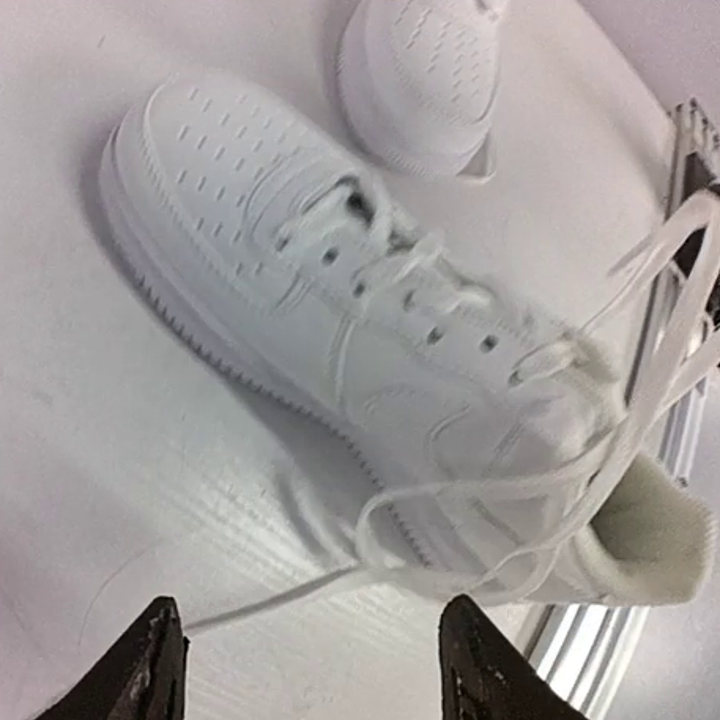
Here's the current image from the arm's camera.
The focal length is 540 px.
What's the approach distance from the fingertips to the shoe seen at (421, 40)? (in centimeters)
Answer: 20.9
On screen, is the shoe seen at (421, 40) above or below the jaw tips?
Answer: above
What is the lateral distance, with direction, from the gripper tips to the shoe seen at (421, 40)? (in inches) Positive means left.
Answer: -1.9
